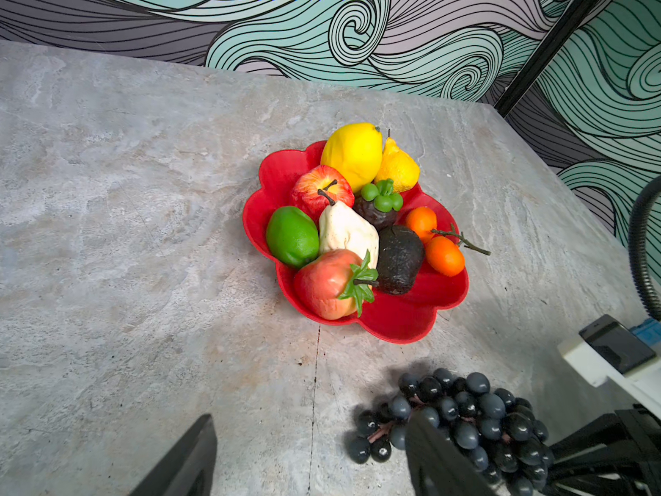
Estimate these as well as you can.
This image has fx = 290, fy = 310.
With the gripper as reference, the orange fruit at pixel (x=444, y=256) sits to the right.
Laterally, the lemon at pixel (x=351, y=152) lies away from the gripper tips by 5.1 centimetres to the right.
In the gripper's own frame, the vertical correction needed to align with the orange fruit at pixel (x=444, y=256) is 4.1 centimetres down.
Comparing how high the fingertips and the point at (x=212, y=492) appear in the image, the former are higher.
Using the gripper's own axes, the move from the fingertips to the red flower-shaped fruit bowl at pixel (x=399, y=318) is 8.9 centimetres to the right, 8.3 centimetres down and 16.1 centimetres forward.
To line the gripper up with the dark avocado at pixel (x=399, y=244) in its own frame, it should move 9.8 centimetres to the right and 3.3 centimetres down.
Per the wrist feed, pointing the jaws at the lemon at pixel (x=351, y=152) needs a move up.
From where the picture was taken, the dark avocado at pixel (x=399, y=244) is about 30.1 centimetres away.
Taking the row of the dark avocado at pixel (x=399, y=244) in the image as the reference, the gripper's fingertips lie below it.
